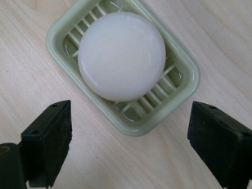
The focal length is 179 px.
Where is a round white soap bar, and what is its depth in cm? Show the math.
Pixel: (122, 56)
Opposite edges: (90, 87), (153, 24)
Size in the image = √((153 − 90)² + (87 − 24)²) = 89 px
Actual size ≈ 6.3 cm
Distance from the camera = focal length × actual size ÷ size in the image = 179 × 6.3 ÷ 89 = 12.7 cm
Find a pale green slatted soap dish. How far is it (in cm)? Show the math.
Pixel: (180, 91)
Opposite edges: (85, 93), (160, 22)
Size in the image = √((160 − 85)² + (93 − 22)²) = 103 px
Actual size ≈ 8.4 cm
Distance from the camera = focal length × actual size ÷ size in the image = 179 × 8.4 ÷ 103 = 14.6 cm
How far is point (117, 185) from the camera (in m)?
0.189
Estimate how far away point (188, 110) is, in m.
0.177
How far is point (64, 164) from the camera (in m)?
0.192
